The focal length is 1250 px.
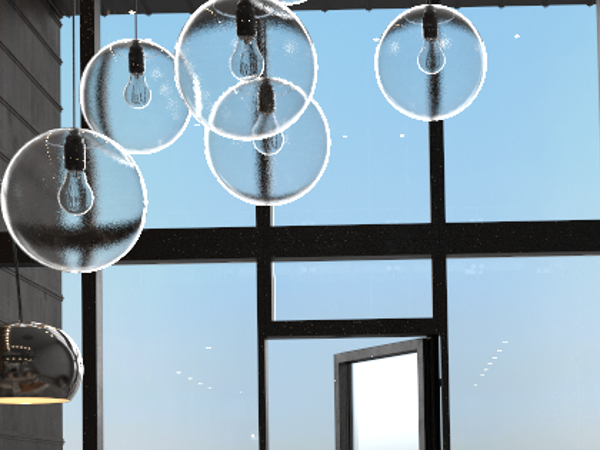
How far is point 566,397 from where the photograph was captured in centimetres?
603

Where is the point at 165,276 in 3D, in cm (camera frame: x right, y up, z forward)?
(-67, -26, 632)

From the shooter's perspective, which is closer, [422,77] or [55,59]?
[422,77]

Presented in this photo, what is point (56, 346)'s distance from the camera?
3447 millimetres

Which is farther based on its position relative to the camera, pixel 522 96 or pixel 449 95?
pixel 522 96

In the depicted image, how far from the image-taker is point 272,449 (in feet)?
77.0

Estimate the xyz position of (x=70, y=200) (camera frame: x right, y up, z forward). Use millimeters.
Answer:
(-361, 34, 2046)

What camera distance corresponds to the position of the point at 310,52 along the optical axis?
2.14m

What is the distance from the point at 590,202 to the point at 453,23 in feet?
12.3

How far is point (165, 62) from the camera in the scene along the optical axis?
2724mm

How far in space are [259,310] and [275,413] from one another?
17.8 meters

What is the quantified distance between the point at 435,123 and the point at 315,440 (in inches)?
697

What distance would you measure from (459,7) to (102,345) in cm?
245

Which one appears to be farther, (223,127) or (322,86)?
(322,86)

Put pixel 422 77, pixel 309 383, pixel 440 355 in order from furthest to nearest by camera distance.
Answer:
pixel 309 383, pixel 440 355, pixel 422 77

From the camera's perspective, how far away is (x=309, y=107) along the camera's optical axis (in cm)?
239

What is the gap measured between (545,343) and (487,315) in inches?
12.4

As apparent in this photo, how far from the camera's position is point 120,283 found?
6.33 metres

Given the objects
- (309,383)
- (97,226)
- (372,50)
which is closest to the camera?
(97,226)

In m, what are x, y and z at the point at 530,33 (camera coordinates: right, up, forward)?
(1.16, 0.95, 6.42)

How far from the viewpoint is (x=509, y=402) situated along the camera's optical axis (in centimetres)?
604

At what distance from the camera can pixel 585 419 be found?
236 inches

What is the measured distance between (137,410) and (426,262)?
161 cm
